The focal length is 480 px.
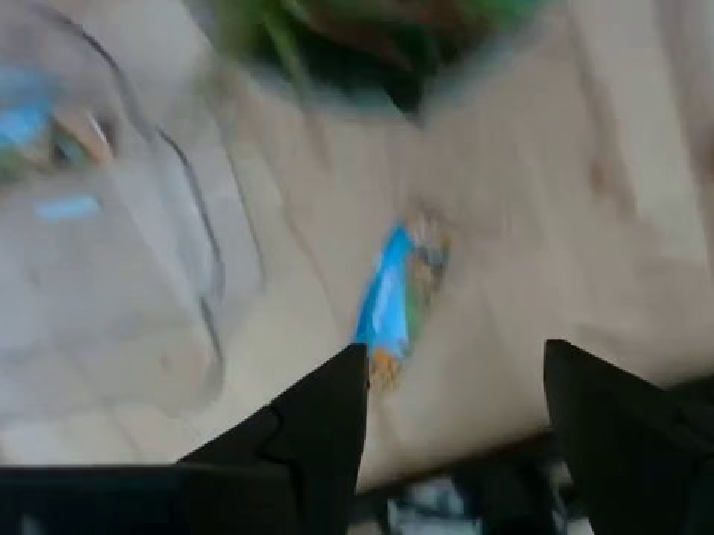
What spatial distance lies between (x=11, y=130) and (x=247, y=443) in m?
0.327

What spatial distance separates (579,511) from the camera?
0.322 m

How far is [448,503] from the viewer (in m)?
0.322

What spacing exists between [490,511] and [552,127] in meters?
0.235

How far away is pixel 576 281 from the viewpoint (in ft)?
0.981

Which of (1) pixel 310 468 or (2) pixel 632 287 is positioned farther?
(2) pixel 632 287

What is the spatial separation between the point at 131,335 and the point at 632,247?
0.337 meters

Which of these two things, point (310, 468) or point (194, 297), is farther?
point (194, 297)

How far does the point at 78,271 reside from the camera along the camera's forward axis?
13.14 inches

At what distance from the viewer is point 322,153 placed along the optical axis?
0.967 feet

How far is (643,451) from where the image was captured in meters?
0.065

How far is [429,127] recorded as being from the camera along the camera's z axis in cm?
28.3

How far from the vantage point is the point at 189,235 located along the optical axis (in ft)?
1.045

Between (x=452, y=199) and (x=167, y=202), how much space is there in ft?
0.584

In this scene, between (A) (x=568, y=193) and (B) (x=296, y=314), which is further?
(B) (x=296, y=314)

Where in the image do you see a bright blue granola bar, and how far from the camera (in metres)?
[396,303], 0.312 metres

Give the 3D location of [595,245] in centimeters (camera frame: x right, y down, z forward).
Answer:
(15.2, -1.4, 29.1)

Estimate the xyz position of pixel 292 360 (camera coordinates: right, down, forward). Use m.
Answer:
(-0.044, 0.064, 0.337)
